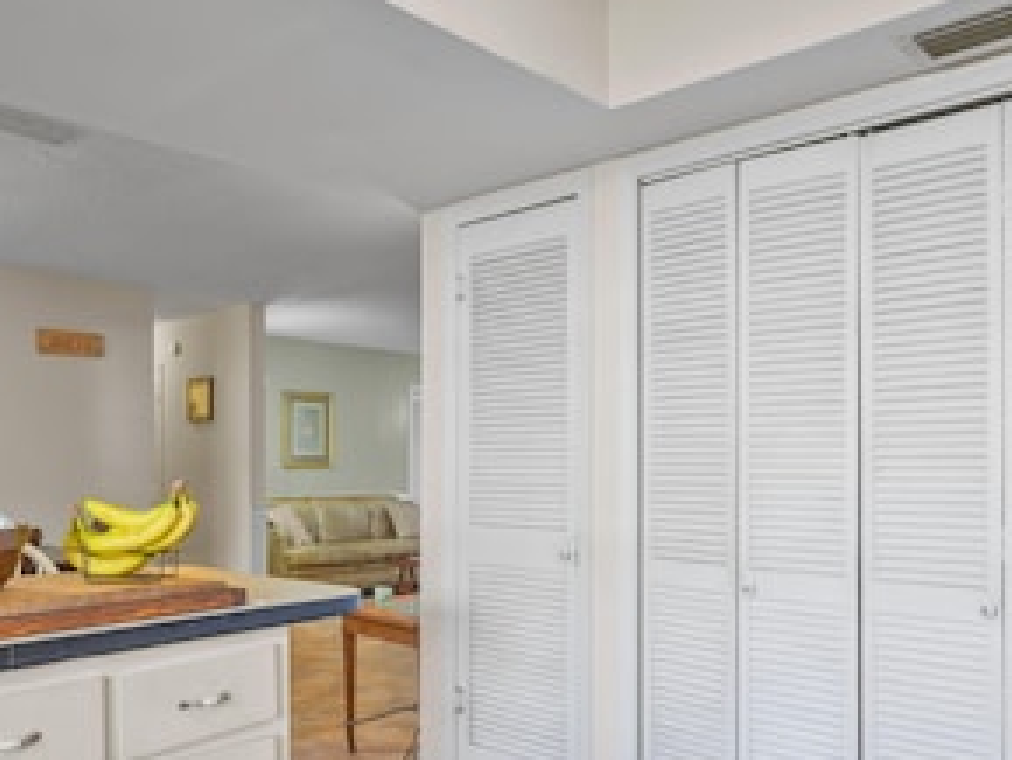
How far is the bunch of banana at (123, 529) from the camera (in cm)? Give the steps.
Edge pixels: (63, 544), (196, 523)
True size ~ 28.2 cm
Size in the image = sqrt((196 - 63)**2 + (544 - 523)**2) = 135 px
Focal length ~ 900 px
Depth = focal length * true size / size in the image = 900 * 28.2 / 135 = 188.0 cm
